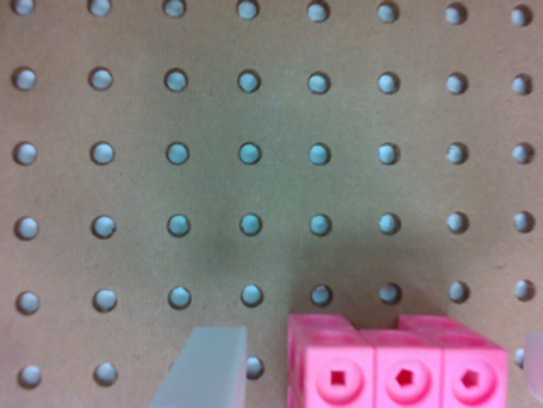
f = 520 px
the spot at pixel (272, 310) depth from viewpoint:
18.6 centimeters
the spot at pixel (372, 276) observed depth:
18.9 centimeters
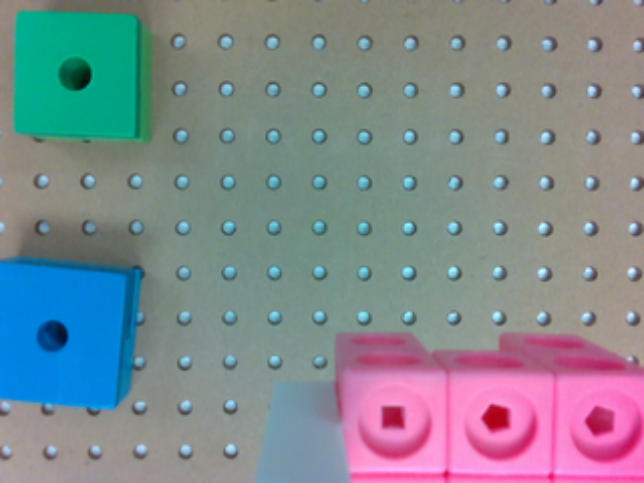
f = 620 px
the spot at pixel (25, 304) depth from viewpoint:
31.6 centimeters
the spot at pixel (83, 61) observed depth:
31.4 centimeters
